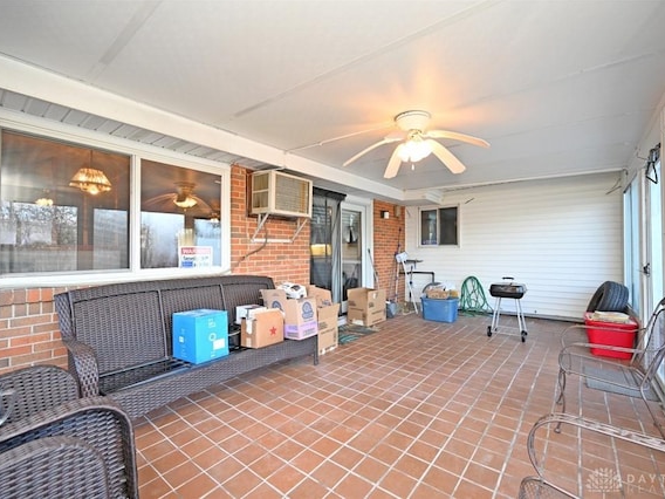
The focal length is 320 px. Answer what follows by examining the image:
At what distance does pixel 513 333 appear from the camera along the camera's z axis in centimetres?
481

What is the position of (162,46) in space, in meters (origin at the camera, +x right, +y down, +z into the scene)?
(-0.99, -1.19, 1.90)

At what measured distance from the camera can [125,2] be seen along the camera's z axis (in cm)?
158

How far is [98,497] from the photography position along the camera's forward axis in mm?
1049

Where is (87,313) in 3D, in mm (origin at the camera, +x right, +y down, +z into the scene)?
(-1795, 469, 2409)

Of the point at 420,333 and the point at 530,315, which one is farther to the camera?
the point at 530,315

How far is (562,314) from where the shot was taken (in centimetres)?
557

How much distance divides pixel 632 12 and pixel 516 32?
0.53 metres

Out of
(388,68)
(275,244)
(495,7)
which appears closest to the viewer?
(495,7)

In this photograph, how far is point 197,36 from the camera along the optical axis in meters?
1.82

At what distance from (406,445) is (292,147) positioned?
3.11 metres

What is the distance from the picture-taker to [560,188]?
5.55 m

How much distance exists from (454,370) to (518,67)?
2.76 meters

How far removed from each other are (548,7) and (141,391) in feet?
10.5

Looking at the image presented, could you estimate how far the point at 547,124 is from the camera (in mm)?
3038

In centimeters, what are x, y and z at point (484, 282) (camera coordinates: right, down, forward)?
(310, 68, 643)

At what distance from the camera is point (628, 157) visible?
4094 millimetres

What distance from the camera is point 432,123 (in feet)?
9.76

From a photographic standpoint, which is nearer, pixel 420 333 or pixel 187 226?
pixel 187 226

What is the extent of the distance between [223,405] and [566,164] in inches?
204

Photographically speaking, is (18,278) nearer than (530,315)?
Yes

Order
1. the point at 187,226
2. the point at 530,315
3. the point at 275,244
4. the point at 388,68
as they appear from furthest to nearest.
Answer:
the point at 530,315
the point at 275,244
the point at 187,226
the point at 388,68

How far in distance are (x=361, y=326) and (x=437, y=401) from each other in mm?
2545
